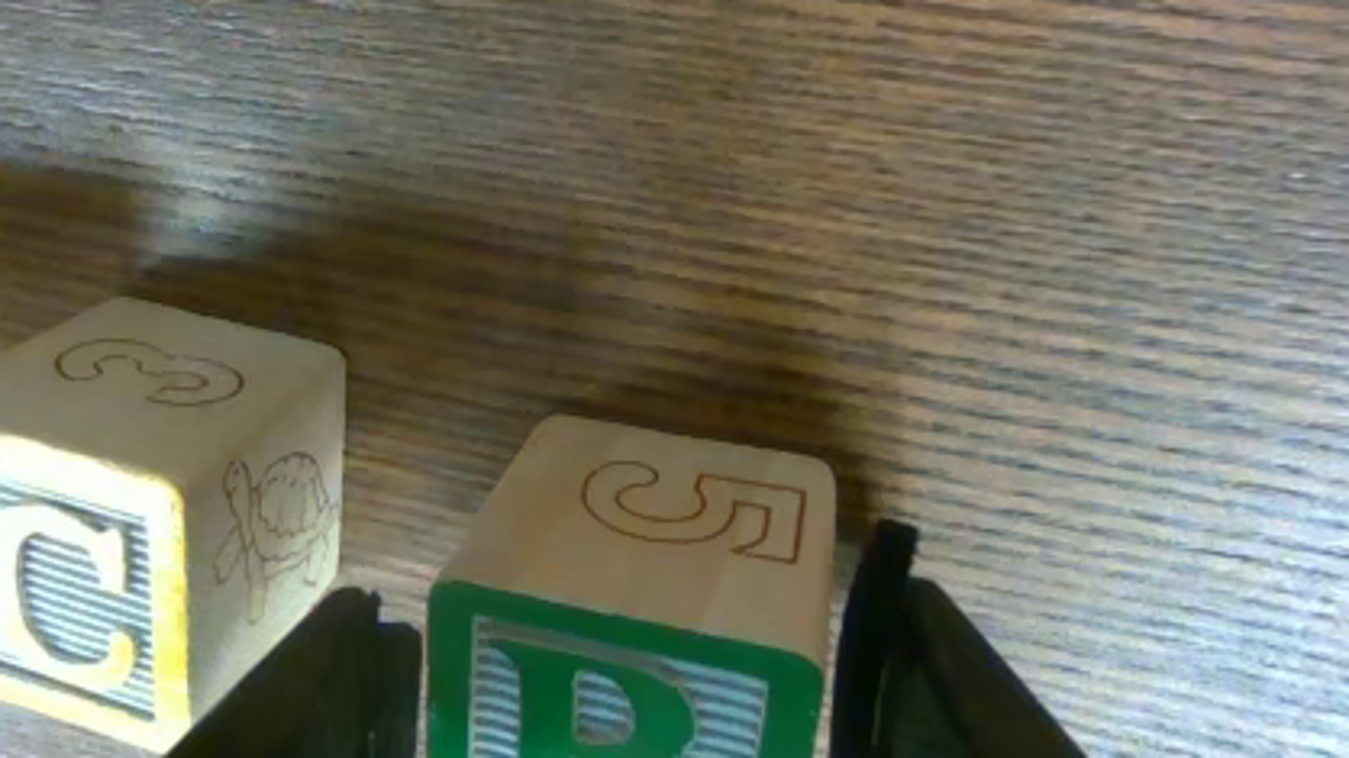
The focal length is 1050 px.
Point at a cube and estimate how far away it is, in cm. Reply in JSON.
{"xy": [634, 585], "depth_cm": 8.2}
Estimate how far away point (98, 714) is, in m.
0.096
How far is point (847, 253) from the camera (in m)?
0.095
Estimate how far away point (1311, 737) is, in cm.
9.7
